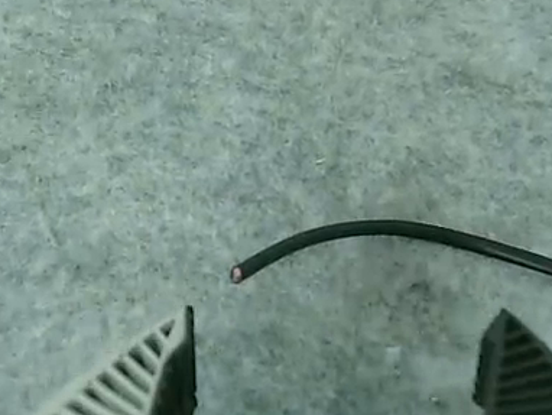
As far as I can tell, the spot at (x=549, y=256) is 218 mm from the camera.
Along the camera's viewing axis, the spot at (x=387, y=31) is 256 mm out.
From the lens, the spot at (x=83, y=344) is about 180 mm away.
